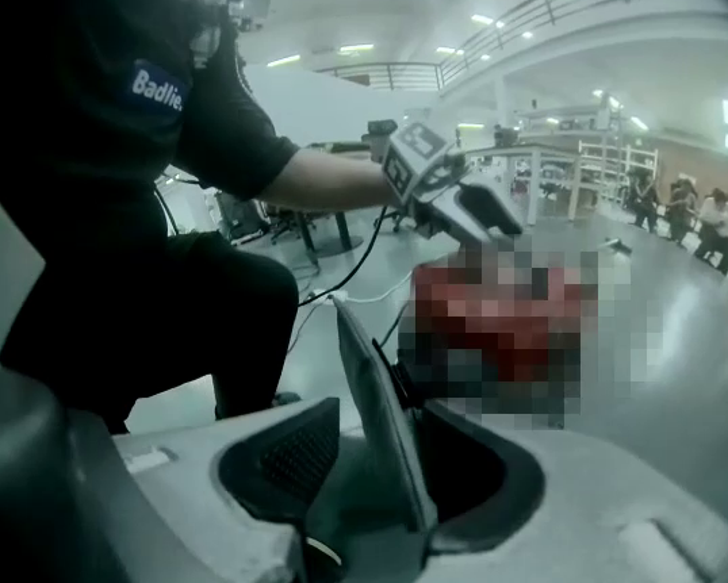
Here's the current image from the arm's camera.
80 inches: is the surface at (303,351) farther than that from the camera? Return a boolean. False
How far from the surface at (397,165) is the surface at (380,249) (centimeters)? It's about 135.4 centimeters.
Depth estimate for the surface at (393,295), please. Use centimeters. It's roughly 101.2 centimeters from the lens.
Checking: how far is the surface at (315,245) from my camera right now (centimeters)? 207.2 centimeters.
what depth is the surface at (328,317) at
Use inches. Estimated at 38.1 inches.
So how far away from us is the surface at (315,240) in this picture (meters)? Its depth is about 2.242 meters.
